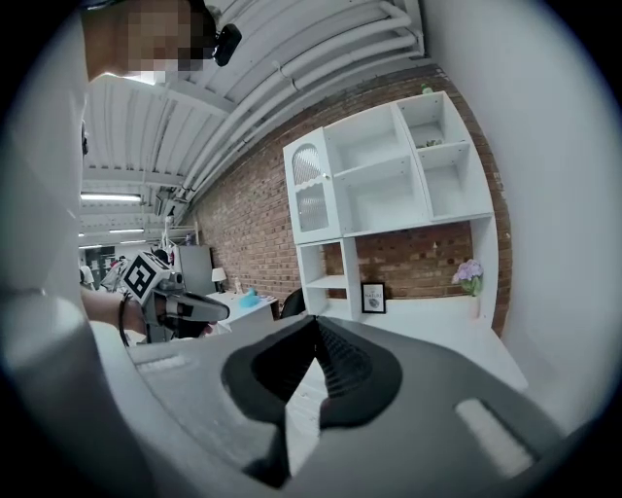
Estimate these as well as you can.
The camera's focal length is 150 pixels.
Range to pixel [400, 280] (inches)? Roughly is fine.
Looks like 34 in.
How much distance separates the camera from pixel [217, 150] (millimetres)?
Pixel [217, 150] sits about 1498 mm away.
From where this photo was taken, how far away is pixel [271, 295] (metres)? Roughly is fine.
It's 1.50 m away.
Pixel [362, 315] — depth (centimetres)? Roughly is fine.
Approximately 86 cm.
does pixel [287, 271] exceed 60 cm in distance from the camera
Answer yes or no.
yes
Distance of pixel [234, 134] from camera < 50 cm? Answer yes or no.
no
